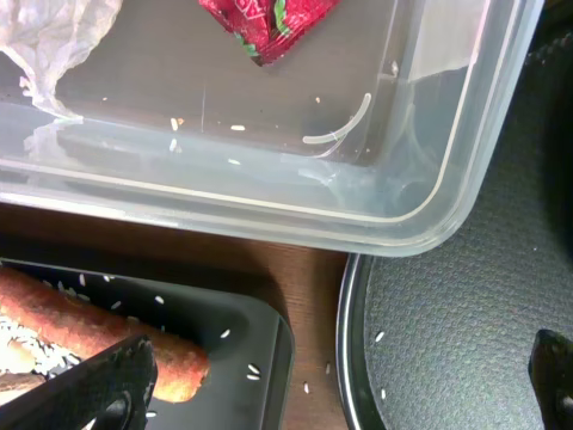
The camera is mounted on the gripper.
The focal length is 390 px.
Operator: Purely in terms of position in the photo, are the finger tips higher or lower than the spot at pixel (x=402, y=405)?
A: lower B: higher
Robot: B
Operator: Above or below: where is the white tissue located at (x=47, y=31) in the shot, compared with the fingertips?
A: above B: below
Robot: A
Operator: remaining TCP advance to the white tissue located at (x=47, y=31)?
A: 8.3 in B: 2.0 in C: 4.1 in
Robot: C
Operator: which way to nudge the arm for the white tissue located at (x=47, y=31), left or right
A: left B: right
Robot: A
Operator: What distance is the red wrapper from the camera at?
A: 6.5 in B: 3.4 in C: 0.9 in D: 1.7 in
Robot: A
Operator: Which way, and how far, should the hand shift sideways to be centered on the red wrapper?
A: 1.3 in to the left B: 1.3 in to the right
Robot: A
